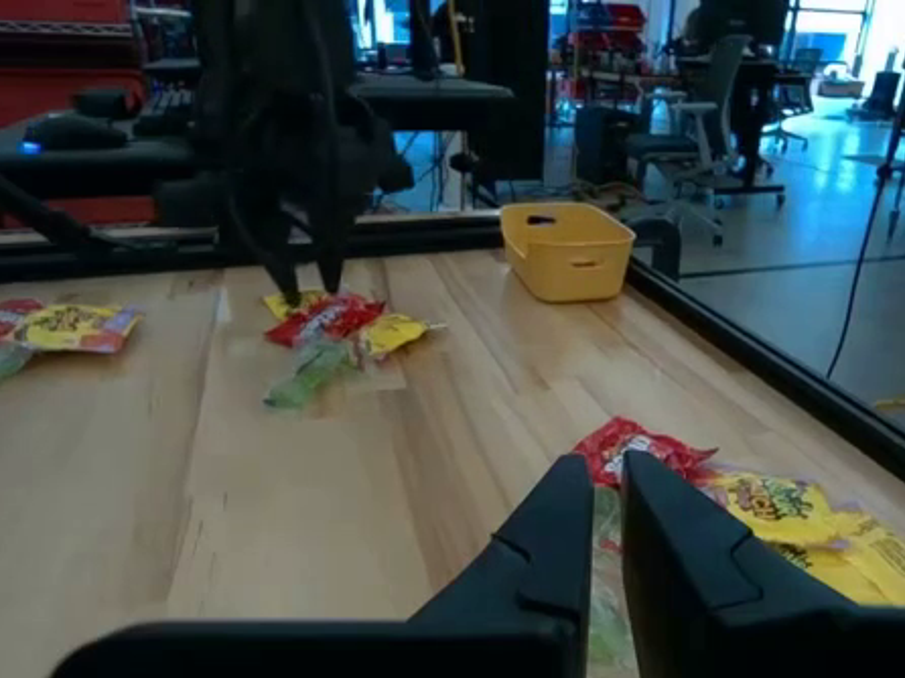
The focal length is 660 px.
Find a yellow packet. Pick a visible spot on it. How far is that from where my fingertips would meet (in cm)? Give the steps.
Where the fingertips would meet: at (591, 481), depth ≈ 10.9 cm
Yellow packet: at (80, 327), depth ≈ 48.7 cm
Forward = object depth - fingertip depth = 48.7 - 10.9 = 37.8 cm
Right of the fingertips ≈ -34.3 cm
Down from the fingertips ≈ -4.9 cm
Straight-line distance = sqrt(forward^2 + right^2 + down^2) = sqrt(37.8^2 + (-34.3)^2 + (-4.9)^2) = 51.3 cm
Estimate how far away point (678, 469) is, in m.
0.36
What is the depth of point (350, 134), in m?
0.42
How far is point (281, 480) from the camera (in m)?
0.36
